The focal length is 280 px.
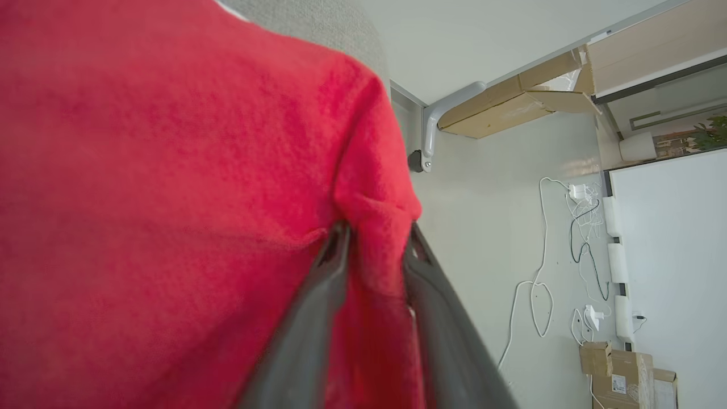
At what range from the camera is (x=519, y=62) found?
642 millimetres

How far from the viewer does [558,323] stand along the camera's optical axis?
55.65 inches

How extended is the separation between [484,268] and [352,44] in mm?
1031

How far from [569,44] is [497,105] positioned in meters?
0.247

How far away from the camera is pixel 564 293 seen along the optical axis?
1.538m

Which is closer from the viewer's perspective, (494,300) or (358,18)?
(358,18)

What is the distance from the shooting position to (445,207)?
965 millimetres

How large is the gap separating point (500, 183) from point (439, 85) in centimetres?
69.0

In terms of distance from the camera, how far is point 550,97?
78.0 cm

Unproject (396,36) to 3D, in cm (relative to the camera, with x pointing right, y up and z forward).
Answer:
(7.4, 35.6, 59.5)

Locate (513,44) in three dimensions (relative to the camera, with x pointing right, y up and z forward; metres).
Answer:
(0.327, 0.342, 0.593)

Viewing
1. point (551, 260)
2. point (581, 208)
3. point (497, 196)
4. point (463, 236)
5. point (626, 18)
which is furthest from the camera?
point (581, 208)

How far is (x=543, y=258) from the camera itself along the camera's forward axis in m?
1.421

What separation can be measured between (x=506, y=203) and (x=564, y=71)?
677 mm

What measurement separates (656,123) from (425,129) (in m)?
3.862

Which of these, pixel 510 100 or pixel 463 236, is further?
pixel 463 236

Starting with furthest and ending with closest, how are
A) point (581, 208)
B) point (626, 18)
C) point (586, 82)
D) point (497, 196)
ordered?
point (581, 208) > point (497, 196) > point (586, 82) > point (626, 18)

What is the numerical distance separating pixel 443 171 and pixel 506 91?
1.047 feet

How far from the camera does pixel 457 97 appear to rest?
2.489 feet

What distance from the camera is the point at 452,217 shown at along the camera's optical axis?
0.984 metres

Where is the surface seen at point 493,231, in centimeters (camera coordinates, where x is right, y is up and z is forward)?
(53.9, -11.9, 114.9)

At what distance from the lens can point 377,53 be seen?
27.0 centimetres

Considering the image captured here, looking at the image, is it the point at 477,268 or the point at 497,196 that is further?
the point at 497,196
